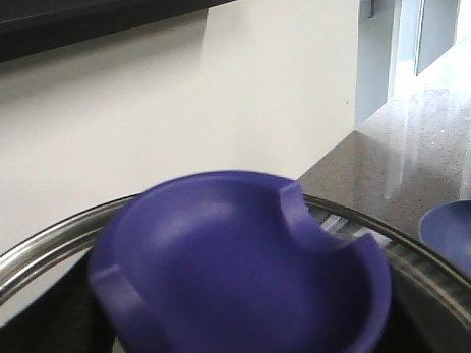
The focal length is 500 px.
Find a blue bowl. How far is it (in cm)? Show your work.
Pixel: (227, 292)
Edge pixels: (92, 286), (390, 286)
Apparent span = 390 − 92 = 298 px
Physical span ≈ 5.8 cm
Distance from the camera = focal length × physical span ÷ apparent span = 500 × 5.8 ÷ 298 = 9.7 cm
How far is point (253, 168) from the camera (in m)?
0.637
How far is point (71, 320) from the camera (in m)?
0.100
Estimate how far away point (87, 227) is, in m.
0.186
